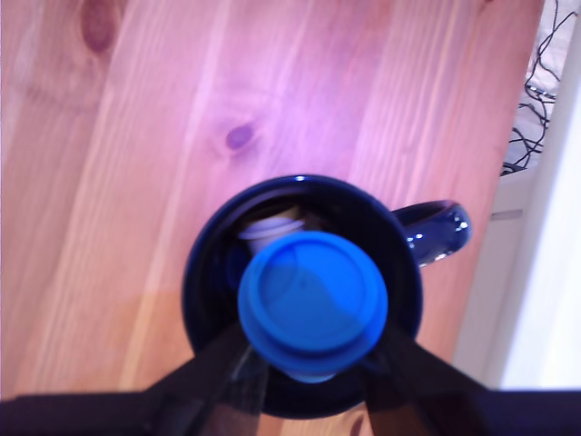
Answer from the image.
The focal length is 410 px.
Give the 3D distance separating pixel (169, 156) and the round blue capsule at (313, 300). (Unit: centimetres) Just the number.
15.6

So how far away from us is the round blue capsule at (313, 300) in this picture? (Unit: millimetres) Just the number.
97

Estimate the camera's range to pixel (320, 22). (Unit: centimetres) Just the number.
22.9

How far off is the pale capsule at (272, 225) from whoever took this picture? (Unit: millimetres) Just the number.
186

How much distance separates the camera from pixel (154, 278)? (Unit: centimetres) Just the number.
22.6

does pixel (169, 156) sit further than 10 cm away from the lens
yes

